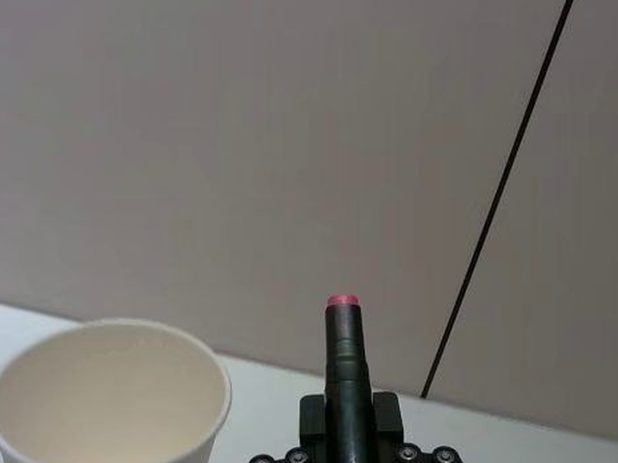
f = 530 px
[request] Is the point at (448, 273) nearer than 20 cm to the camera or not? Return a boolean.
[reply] False
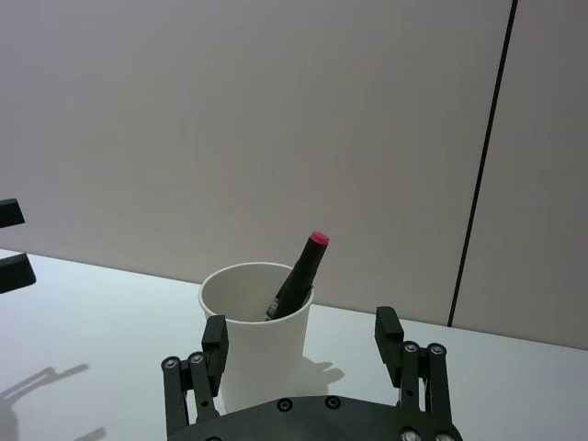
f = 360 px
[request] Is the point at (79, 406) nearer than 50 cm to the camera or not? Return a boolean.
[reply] True
